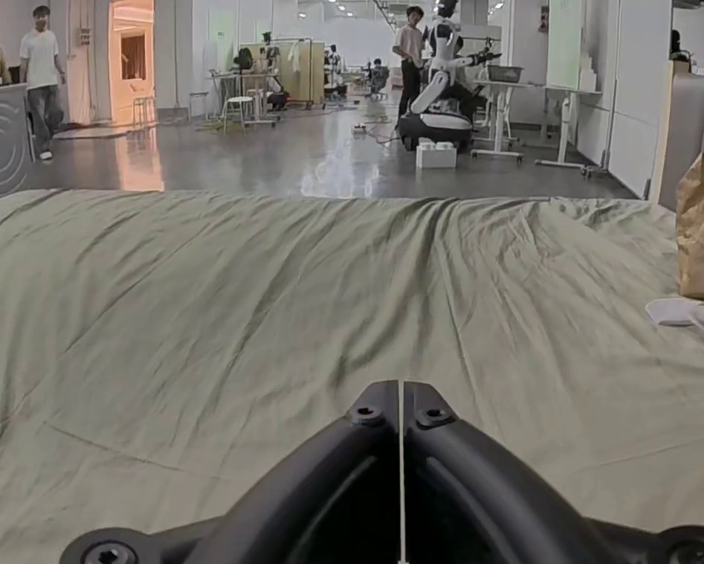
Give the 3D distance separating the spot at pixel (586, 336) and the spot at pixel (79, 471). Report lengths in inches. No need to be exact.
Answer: 22 inches
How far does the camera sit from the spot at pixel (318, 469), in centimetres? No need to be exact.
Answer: 8 centimetres
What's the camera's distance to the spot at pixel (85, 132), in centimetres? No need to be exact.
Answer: 575 centimetres
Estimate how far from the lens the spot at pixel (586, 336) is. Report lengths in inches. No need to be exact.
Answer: 18 inches
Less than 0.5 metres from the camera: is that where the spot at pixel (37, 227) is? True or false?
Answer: False
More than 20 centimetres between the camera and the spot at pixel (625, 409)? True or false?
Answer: True
